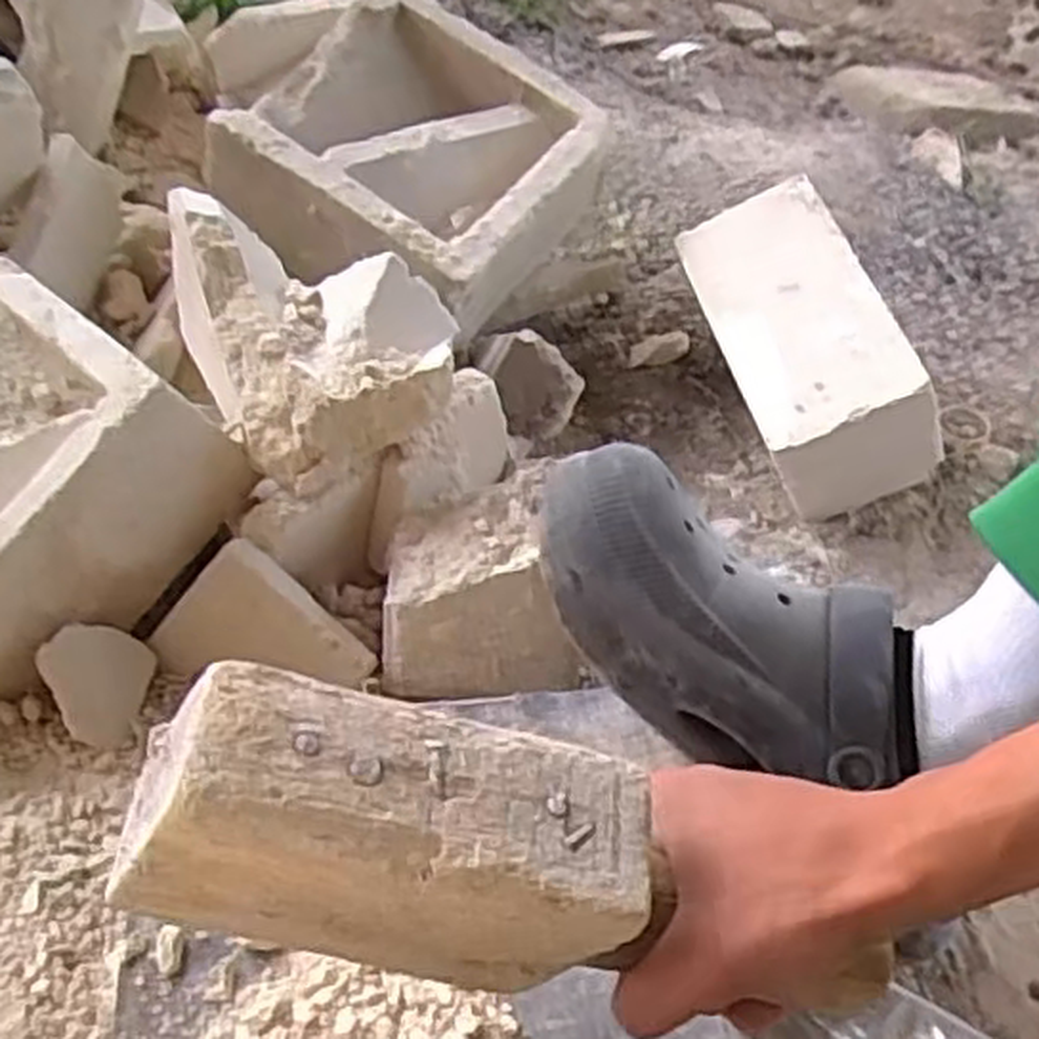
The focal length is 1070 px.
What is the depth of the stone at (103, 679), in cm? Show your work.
Edge pixels: (96, 625), (96, 749)
True size ~ 6.2 cm
Apparent size = 749 - 625 = 124 px
Depth = focal length * true size / apparent size = 1070 * 6.2 / 124 = 53.5 cm
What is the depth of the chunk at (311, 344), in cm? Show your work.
Edge pixels: (168, 195), (436, 413)
True size ~ 19.1 cm
Apparent size = sqrt((436 - 168)**2 + (413 - 195)**2) = 345 px
Depth = focal length * true size / apparent size = 1070 * 19.1 / 345 = 59.2 cm
